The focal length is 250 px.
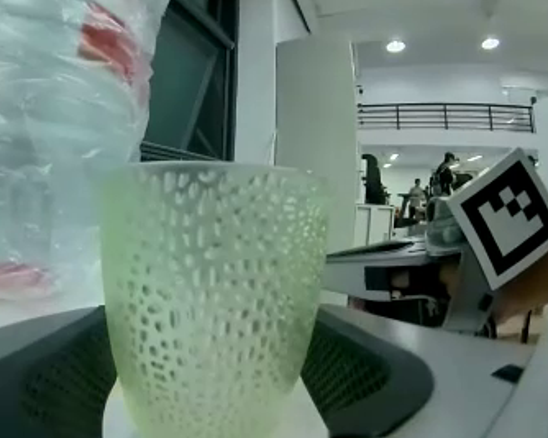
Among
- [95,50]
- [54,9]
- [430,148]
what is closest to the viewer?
[54,9]

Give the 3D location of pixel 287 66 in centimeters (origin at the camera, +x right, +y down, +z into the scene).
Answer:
(11.6, -84.7, 125.9)

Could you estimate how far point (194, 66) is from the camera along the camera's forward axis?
3.991 ft

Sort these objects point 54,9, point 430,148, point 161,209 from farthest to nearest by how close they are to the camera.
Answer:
point 430,148 > point 54,9 > point 161,209

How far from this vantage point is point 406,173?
6.969 metres

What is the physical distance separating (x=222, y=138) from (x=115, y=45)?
1262 millimetres

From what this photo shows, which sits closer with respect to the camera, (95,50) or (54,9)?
(54,9)

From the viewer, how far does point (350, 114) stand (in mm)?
1194

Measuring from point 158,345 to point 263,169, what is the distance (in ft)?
0.222

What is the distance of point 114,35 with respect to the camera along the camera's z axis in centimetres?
14.3

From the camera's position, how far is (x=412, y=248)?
20.2 centimetres

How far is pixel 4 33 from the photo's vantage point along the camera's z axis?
0.217 feet

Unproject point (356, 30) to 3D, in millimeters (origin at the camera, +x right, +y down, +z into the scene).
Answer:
(993, -1923, 2222)

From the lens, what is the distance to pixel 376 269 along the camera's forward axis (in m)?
0.192

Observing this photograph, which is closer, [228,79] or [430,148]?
[228,79]

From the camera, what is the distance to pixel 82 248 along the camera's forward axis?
15.0 cm

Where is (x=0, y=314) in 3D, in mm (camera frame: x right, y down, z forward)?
(-212, 92, 122)

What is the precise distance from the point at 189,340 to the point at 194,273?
0.082ft

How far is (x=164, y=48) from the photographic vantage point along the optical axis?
0.968 metres

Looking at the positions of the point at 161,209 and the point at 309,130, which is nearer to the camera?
the point at 161,209

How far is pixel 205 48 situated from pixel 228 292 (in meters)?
1.597

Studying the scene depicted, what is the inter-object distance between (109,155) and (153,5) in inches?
7.04

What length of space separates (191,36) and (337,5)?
1944 millimetres
